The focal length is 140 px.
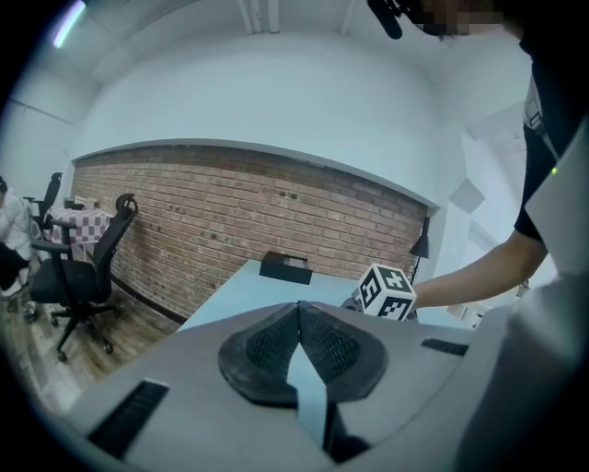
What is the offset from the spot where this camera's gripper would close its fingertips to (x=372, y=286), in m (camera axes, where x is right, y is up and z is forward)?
(0.115, -0.031, 0.089)

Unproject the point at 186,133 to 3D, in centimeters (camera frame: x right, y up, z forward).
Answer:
(-69.9, 64.6, 64.1)

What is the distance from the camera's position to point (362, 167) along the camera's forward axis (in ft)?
2.269

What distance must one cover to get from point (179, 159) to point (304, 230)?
1.059 metres

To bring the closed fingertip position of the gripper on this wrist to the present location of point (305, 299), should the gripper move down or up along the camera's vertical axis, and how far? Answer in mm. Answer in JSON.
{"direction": "down", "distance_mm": 214}

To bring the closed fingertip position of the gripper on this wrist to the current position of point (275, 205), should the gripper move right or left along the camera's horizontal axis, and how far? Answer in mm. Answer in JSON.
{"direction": "left", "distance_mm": 127}

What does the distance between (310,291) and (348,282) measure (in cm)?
33.6

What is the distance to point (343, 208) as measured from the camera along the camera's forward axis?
0.852 m

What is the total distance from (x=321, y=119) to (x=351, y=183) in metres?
0.433

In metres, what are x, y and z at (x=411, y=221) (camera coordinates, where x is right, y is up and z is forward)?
(0.883, 0.090, 0.873)

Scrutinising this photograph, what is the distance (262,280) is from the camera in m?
0.609

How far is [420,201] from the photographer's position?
0.794 metres

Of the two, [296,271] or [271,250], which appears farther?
[271,250]

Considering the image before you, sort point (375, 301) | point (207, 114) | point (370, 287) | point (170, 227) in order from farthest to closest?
point (170, 227), point (207, 114), point (370, 287), point (375, 301)

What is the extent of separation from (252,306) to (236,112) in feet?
3.354

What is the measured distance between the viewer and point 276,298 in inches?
19.73

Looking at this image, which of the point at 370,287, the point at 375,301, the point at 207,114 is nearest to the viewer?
the point at 375,301

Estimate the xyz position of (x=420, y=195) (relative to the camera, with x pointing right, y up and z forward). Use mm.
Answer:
(822, 249, 719)

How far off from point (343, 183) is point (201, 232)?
993 mm

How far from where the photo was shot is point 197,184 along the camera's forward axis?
806 mm

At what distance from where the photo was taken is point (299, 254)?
2.842 feet

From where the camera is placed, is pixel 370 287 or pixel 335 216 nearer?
pixel 370 287

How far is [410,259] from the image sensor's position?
0.897 metres

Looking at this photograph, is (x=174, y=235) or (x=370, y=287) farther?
(x=174, y=235)

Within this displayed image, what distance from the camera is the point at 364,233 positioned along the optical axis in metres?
0.869

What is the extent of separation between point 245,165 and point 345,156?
0.607 meters

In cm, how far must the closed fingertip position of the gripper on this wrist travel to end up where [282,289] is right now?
51.2
